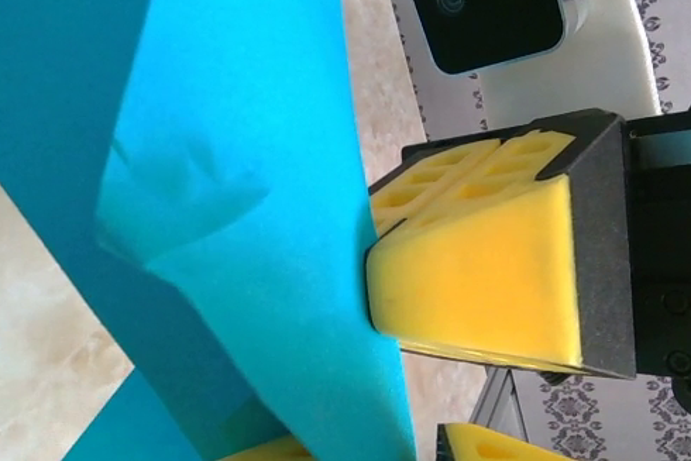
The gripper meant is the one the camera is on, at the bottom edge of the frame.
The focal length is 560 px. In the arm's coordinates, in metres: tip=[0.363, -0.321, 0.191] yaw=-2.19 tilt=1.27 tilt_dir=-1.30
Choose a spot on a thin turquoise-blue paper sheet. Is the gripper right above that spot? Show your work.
Thin turquoise-blue paper sheet: pixel (230, 198)
Where the gripper would land: (400, 448)
Gap right in the image ≈ -0.047 m
Gap up in the image ≈ 0.025 m
Image right, in the arm's axes = (cos(yaw), sin(yaw)) = (cos(-2.19), sin(-2.19)) = (-0.580, -0.814)
Image up, in the arm's axes = (-sin(yaw), cos(yaw)) = (0.814, -0.580)
Move = gap right * image right + gap up * image up = -0.047 * (-0.580, -0.814) + 0.025 * (0.814, -0.580) = (0.048, 0.024) m
New position = tip + move = (0.363, -0.321) + (0.048, 0.024) = (0.411, -0.297) m
Distance to move = sqrt(0.048^2 + 0.024^2) = 0.054 m
Lined up (within 0.02 m)? 0.054 >= 0.02, so no
